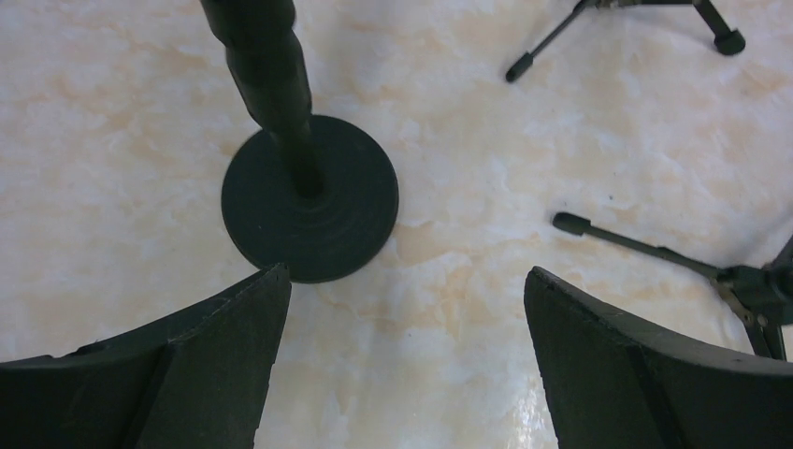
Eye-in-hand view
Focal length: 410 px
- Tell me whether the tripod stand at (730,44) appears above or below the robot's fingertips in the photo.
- above
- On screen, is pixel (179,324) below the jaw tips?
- yes
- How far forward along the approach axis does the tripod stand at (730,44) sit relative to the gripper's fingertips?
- 234 mm
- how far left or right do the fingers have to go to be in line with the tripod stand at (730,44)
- 261 mm to the right
